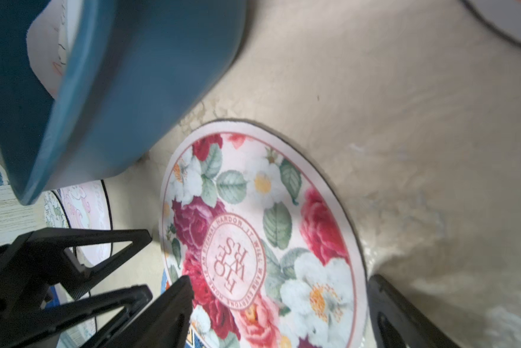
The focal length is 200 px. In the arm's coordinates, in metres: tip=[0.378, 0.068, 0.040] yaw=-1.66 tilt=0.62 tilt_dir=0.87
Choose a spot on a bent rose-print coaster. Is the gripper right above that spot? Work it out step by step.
Bent rose-print coaster: pixel (257, 233)
Spot straight below the gripper: (303, 265)
Offset right in the image ≈ -0.033 m
Offset up in the image ≈ 0.011 m
Image right, in the arm's axes = (cos(yaw), sin(yaw)) = (cos(-1.66), sin(-1.66)) = (-0.089, -0.996)
Image up, in the arm's axes = (-sin(yaw), cos(yaw)) = (0.996, -0.089)
Move = offset right · image right + offset up · image up = -0.033 · (-0.089, -0.996) + 0.011 · (0.996, -0.089) = (0.014, 0.032) m
Target = tip + move = (0.378, 0.068) + (0.014, 0.032) = (0.392, 0.100) m
Distance to move = √(0.014² + 0.032²) = 0.035 m
Lined up (within 0.02 m)? 0.035 ≥ 0.02, so no
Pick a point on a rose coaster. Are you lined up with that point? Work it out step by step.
Rose coaster: pixel (83, 199)
Spot straight below the gripper: (303, 265)
Offset right in the image ≈ -0.356 m
Offset up in the image ≈ -0.007 m (measured parallel to the ground, though from here the point appears above the landing spot)
Image right, in the arm's axes = (cos(yaw), sin(yaw)) = (cos(-1.66), sin(-1.66)) = (-0.089, -0.996)
Image up, in the arm's axes = (-sin(yaw), cos(yaw)) = (0.996, -0.089)
Move = offset right · image right + offset up · image up = -0.356 · (-0.089, -0.996) + (-0.007) · (0.996, -0.089) = (0.025, 0.355) m
Target = tip + move = (0.378, 0.068) + (0.025, 0.355) = (0.403, 0.423) m
Distance to move = √(0.025² + 0.355²) = 0.356 m
Lined up (within 0.02 m)? 0.356 ≥ 0.02, so no
